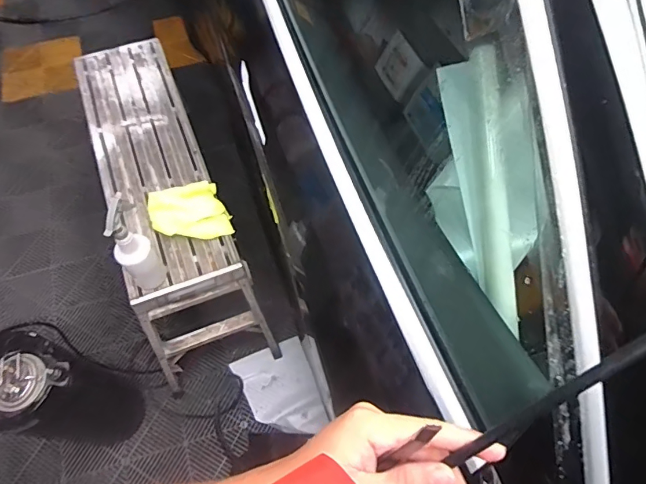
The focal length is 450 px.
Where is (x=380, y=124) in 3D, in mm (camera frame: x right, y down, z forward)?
(148, -305, 1168)

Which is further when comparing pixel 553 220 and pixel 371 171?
pixel 371 171

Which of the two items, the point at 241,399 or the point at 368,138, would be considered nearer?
the point at 368,138

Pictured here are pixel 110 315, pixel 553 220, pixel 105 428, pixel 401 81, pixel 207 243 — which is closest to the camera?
pixel 553 220

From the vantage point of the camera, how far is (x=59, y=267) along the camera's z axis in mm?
1840

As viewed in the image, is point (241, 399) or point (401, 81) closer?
point (401, 81)

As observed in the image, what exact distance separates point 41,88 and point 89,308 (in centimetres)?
132.5

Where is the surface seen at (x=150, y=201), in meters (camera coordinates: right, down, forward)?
(-0.506, -0.118, 1.291)

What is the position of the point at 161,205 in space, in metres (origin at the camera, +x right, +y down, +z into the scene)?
(-0.473, -0.106, 1.289)

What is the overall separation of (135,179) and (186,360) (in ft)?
2.13

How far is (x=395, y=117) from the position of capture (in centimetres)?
115.6

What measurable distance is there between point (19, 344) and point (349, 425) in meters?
1.04

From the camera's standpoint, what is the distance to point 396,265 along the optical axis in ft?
2.10

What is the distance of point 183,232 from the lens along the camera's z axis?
1.26 metres

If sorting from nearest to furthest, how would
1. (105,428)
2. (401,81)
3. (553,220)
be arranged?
(553,220) → (401,81) → (105,428)

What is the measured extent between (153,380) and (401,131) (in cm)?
115.4

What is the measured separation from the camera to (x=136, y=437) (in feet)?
5.04

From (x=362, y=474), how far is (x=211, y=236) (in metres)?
1.05

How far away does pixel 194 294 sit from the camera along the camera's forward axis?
1.25 metres

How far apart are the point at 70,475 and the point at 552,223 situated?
1.67 metres

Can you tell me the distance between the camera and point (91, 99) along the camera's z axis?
1.49 metres

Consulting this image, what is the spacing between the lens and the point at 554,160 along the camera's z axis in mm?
386

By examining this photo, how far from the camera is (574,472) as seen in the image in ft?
1.37
